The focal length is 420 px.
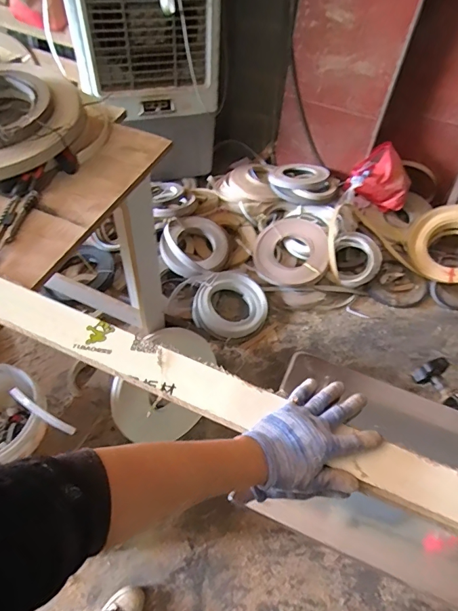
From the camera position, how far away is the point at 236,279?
1798 millimetres

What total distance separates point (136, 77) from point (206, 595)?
226.1 cm

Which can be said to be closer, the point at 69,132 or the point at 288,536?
the point at 69,132

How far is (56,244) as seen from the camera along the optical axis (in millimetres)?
688

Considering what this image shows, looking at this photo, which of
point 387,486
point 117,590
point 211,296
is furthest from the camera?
point 211,296

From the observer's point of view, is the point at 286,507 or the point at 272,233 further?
the point at 272,233

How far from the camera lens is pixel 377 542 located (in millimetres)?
1201

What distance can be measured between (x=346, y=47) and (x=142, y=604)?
2.226m

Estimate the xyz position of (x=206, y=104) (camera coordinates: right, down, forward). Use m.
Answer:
(-0.116, -1.055, 2.222)

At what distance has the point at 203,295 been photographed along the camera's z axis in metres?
1.746

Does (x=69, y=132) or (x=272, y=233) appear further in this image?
(x=272, y=233)

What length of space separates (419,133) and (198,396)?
207.0 cm

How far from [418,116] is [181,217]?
122.9 centimetres

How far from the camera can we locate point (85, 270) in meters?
1.992

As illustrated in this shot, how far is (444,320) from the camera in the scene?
1.785m

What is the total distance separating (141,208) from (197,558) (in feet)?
3.244

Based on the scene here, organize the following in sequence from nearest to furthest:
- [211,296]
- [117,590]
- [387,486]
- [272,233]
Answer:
[387,486]
[117,590]
[211,296]
[272,233]

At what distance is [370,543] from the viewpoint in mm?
1207

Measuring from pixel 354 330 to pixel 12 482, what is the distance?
1.617 metres

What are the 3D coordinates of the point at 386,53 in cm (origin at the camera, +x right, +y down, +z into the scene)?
(67.2, -107.7, 180.5)

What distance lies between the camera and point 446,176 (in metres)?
2.148

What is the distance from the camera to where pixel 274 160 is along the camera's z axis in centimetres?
243.2

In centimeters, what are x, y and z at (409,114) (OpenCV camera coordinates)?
(86.3, -91.4, 202.2)
